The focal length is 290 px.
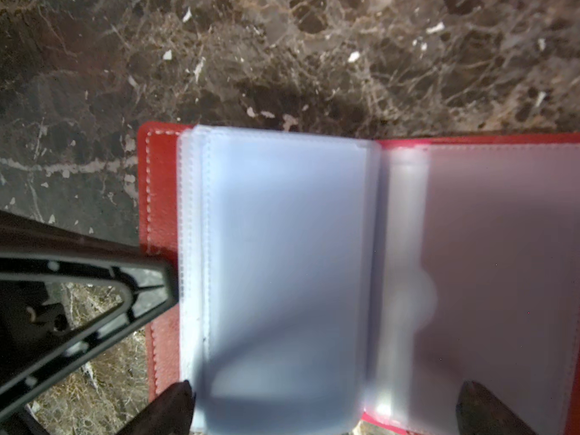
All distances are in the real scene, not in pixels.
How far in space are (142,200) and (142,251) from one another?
1.6 centimetres

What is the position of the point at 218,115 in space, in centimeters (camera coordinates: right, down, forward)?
(-3.2, -4.5, 14.5)

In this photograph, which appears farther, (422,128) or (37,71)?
(37,71)

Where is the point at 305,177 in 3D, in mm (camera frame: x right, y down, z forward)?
(6, -11, 91)

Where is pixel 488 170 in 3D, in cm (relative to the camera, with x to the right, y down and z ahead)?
(6.2, -1.3, 8.3)

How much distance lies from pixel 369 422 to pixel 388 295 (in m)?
0.055

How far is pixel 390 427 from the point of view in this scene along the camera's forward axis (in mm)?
102

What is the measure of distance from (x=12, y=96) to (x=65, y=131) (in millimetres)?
70

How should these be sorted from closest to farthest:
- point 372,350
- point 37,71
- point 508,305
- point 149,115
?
point 508,305
point 372,350
point 149,115
point 37,71

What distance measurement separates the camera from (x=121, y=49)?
177 millimetres

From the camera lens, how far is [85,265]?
95 mm

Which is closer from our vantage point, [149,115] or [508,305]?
[508,305]

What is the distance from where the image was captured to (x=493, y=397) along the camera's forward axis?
7.3 cm

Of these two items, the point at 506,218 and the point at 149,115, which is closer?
the point at 506,218

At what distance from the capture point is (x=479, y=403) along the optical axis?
0.235 ft

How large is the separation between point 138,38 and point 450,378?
209mm

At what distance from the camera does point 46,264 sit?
9.4cm

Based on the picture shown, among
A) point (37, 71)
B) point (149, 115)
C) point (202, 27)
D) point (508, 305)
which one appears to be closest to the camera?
point (508, 305)

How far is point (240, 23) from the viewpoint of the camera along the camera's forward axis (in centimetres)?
13.6

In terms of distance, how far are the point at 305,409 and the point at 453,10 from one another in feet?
0.443

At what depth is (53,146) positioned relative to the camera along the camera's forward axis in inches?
8.56

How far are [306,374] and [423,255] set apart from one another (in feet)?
0.179

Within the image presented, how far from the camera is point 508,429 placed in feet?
0.201
